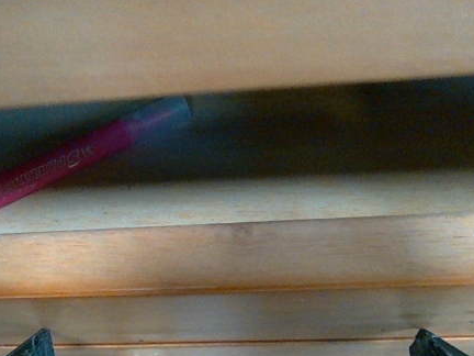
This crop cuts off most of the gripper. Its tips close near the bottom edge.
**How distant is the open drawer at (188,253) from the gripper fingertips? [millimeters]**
29 mm

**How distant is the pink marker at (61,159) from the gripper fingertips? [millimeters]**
144 mm

